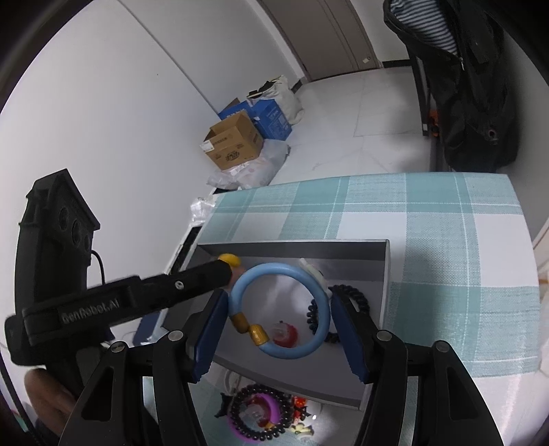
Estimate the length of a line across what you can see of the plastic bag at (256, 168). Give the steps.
Real size ≈ 42.2 cm
Opposite edges: (225, 189), (289, 147)
Apparent size = √((289 - 225)² + (189 - 147)²) = 77 px
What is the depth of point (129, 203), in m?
0.784
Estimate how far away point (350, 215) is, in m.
0.215
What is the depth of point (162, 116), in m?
0.835
